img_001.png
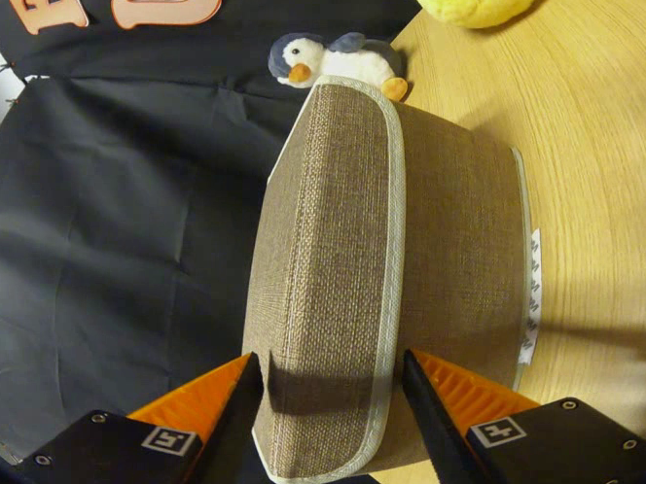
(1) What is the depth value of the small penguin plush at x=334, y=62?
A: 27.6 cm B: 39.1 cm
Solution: B
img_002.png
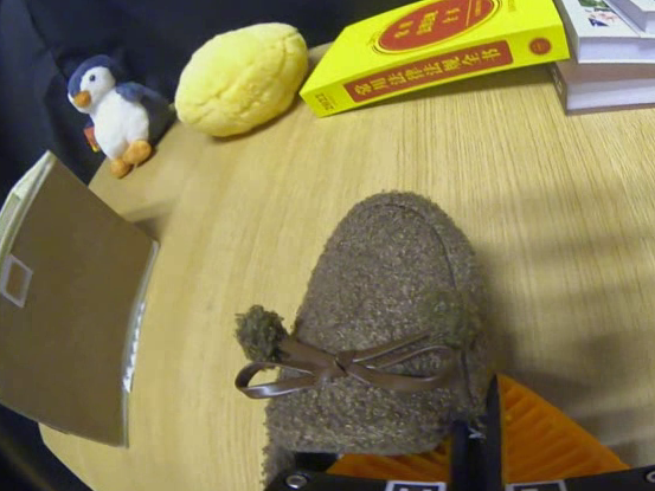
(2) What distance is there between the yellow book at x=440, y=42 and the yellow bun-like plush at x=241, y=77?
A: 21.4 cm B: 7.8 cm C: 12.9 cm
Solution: A
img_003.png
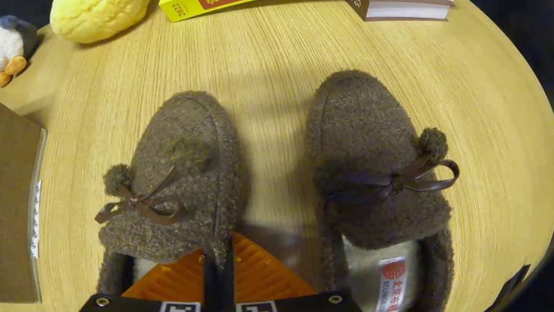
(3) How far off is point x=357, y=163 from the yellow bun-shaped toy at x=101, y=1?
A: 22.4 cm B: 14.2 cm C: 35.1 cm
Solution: C
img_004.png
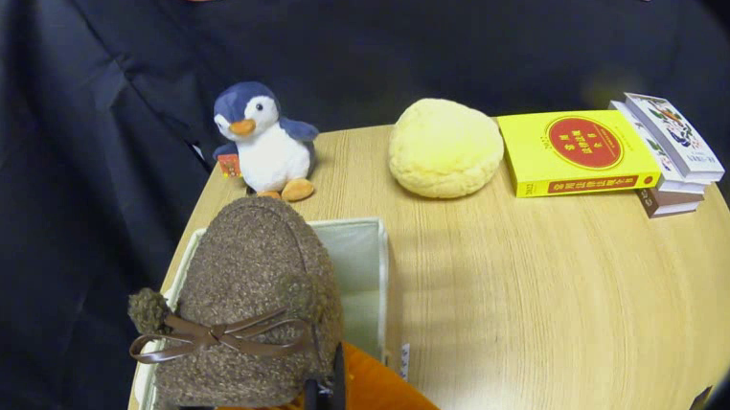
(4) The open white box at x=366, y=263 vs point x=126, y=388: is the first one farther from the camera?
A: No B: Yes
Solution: A
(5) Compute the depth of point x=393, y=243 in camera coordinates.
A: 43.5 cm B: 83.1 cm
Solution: A
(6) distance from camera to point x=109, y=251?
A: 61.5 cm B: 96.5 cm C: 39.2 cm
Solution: A
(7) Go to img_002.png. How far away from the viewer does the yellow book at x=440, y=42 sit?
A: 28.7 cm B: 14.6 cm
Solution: A
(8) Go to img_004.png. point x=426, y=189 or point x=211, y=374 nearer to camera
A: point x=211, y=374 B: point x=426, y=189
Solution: A
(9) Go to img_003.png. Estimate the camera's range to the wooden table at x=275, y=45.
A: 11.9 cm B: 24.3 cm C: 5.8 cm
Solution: B
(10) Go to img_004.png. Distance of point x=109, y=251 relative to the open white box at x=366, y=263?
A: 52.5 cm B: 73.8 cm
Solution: B
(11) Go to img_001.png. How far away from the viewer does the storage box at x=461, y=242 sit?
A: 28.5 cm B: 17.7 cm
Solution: B
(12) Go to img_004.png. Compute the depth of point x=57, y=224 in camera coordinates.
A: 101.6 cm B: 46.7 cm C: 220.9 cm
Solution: B
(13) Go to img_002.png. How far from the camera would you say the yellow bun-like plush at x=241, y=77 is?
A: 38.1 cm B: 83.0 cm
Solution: A
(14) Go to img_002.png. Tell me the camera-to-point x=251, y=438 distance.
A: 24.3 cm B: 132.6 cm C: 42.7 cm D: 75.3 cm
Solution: A
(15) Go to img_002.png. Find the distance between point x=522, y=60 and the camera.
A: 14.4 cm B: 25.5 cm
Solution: B
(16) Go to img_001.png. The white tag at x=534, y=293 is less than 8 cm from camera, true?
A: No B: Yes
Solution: A
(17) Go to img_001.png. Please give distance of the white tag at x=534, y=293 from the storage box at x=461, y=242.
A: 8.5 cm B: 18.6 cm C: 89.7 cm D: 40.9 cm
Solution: A
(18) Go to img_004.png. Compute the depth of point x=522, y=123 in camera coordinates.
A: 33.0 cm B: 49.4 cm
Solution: B
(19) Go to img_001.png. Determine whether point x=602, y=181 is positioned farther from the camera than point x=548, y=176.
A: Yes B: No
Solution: B
